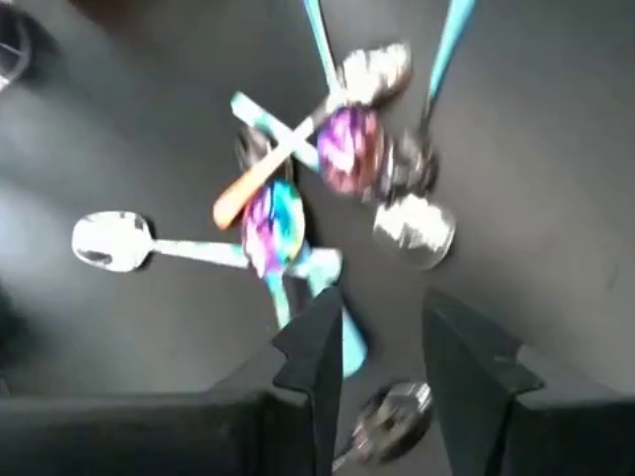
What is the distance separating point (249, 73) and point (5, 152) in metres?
0.251

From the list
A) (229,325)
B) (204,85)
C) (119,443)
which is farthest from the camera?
(204,85)

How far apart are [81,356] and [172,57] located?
0.241 metres

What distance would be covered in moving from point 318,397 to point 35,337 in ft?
1.260

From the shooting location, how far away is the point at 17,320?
373 mm

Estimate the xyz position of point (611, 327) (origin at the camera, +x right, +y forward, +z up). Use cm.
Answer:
(15.2, 21.2, -4.6)

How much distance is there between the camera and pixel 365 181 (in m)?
0.246

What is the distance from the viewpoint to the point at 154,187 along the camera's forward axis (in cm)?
33.4

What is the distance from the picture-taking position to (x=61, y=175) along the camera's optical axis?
14.65 inches

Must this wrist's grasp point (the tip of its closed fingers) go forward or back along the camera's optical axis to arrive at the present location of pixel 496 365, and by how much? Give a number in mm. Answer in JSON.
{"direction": "back", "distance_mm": 40}

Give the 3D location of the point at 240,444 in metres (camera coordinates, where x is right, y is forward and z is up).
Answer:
(-0.006, 0.036, -0.017)

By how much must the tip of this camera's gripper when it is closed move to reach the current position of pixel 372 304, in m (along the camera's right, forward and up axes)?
(0.016, 0.153, -0.023)

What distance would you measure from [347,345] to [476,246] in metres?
0.093

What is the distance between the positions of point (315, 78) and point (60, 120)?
0.772ft

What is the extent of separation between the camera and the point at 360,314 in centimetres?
26.3

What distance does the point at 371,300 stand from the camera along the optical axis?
26.2cm

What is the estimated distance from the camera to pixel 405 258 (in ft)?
0.828

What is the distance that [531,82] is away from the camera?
239mm

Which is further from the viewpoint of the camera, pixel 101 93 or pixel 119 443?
pixel 101 93

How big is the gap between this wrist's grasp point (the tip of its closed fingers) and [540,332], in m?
0.158

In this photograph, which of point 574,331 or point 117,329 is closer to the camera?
point 574,331

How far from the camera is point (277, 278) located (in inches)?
10.61

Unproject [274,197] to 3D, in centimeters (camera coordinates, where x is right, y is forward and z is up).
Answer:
(-2.7, 27.9, 2.6)

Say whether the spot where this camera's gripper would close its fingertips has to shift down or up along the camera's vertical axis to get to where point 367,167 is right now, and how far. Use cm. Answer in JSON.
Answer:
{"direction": "up", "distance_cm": 5.8}

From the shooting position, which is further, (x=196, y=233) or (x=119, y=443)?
(x=196, y=233)

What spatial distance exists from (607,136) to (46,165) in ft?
1.372

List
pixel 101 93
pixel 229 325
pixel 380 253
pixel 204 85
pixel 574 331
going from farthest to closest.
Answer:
1. pixel 101 93
2. pixel 204 85
3. pixel 229 325
4. pixel 380 253
5. pixel 574 331
